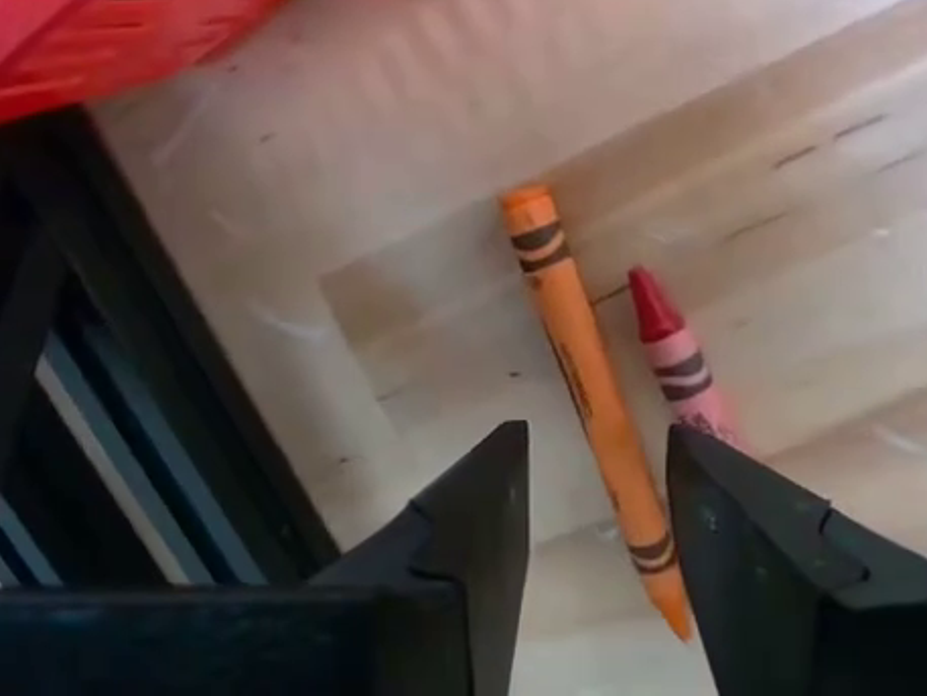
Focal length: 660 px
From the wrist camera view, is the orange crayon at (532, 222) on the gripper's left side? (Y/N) Y
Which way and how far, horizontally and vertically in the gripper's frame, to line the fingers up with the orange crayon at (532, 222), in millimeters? The gripper should go 12 mm left and 35 mm up.
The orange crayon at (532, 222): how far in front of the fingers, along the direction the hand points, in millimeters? Around 16 mm forward.
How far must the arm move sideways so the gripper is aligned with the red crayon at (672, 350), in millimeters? 13 mm right, more or less.
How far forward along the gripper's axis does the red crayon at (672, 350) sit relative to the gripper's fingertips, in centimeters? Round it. That'd be 1 cm.
